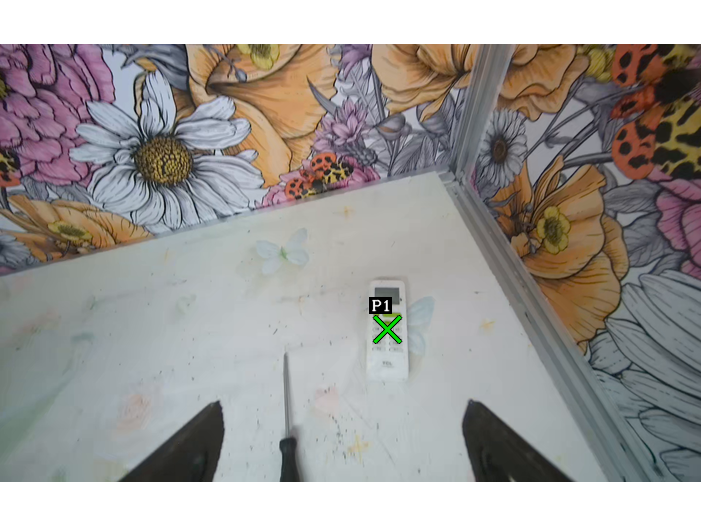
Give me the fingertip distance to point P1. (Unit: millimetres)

264 millimeters.

